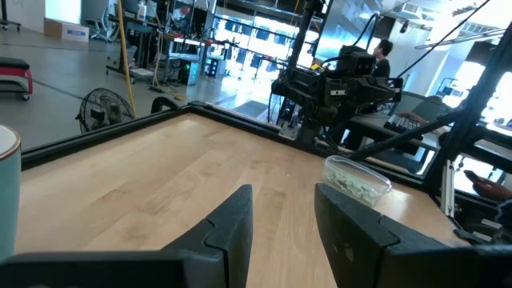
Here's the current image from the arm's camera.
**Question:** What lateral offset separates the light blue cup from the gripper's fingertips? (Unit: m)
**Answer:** Left 0.210 metres.

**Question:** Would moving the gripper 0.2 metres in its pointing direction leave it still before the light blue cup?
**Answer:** No.

